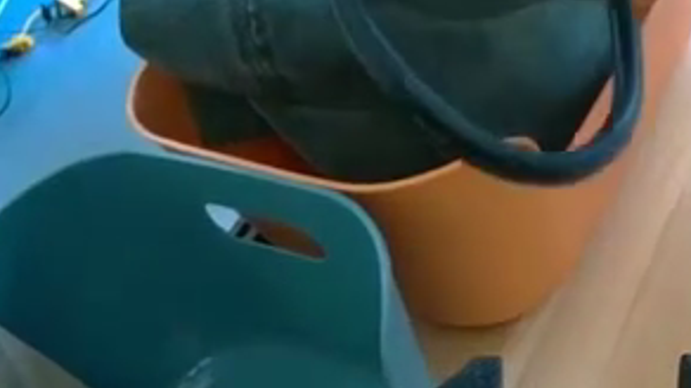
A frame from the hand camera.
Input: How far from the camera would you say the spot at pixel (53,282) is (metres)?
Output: Estimated at 0.340 m.
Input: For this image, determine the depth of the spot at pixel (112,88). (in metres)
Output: Maybe 2.667 m.
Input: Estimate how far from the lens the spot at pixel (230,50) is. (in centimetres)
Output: Roughly 31.7 cm from the viewpoint.
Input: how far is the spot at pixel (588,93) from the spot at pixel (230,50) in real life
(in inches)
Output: Roughly 5.7 in.
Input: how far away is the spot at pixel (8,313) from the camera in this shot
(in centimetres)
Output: It's roughly 33.1 cm from the lens.
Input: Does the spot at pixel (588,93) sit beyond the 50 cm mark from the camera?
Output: no
